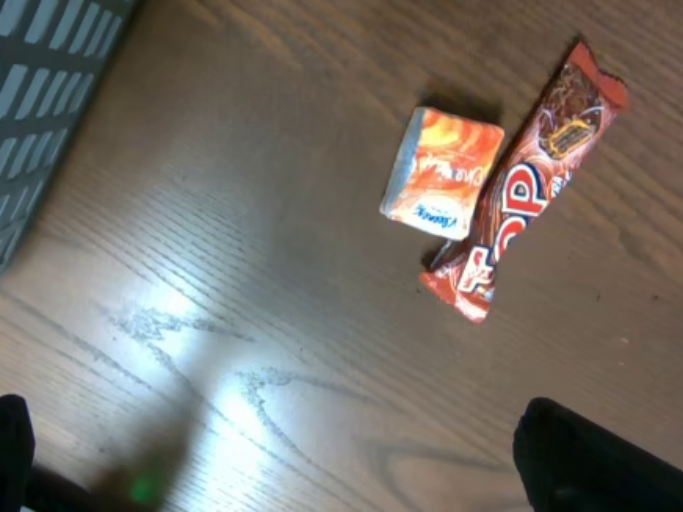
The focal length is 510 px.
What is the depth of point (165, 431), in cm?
40.3
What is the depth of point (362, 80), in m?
0.33
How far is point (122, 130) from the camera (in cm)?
35.3
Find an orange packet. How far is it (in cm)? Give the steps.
Position in the image: (448, 146)
Endpoints: (419, 229), (460, 117)
Size in the image = sqrt((460 - 419)**2 + (229 - 117)**2) = 119 px
Real size ~ 7.2 cm
Depth = focal length * real size / size in the image = 510 * 7.2 / 119 = 30.9 cm
